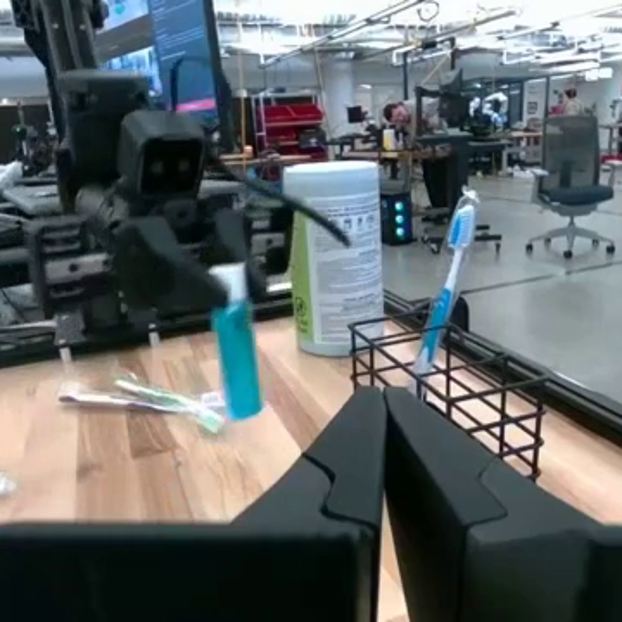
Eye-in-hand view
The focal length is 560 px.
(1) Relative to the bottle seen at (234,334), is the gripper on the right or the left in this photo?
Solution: right
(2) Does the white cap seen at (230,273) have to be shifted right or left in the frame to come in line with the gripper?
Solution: right
